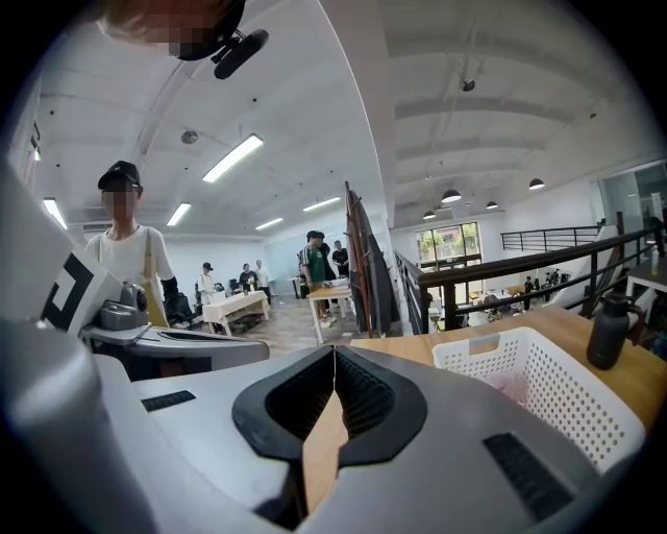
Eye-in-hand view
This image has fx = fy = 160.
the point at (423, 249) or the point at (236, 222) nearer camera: The point at (236, 222)
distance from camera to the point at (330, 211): 526 cm
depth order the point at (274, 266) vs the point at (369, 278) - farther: The point at (274, 266)
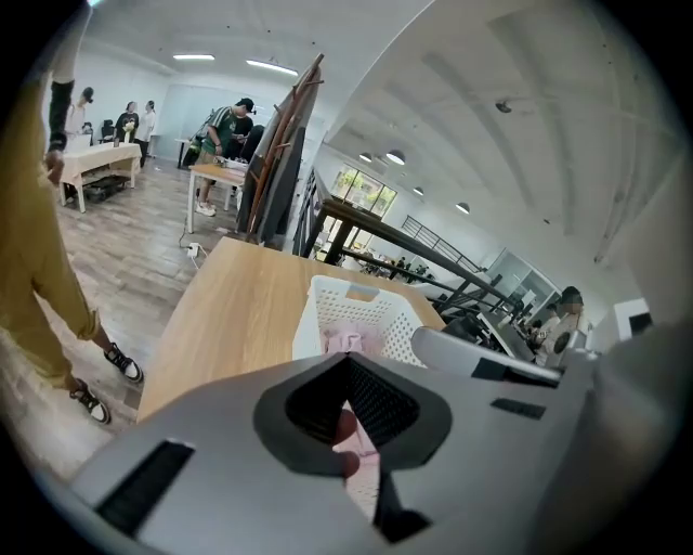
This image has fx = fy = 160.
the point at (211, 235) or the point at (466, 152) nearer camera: The point at (211, 235)
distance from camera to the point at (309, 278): 65 cm
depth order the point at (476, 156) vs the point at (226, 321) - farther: The point at (476, 156)
